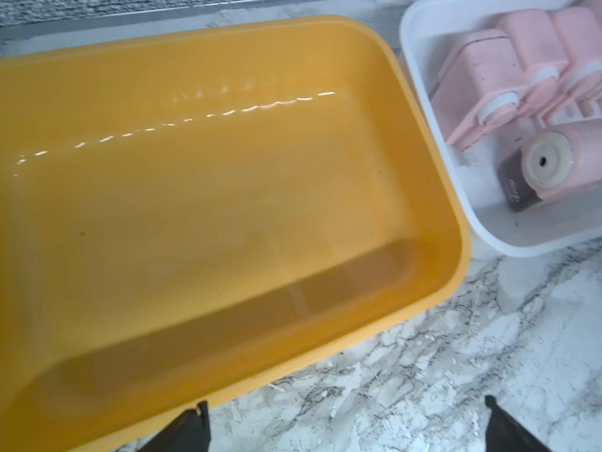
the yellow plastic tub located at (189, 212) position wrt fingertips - left 5.3 in, then up 0.2 in, then forward 7.3 in
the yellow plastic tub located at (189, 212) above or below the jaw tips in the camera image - above
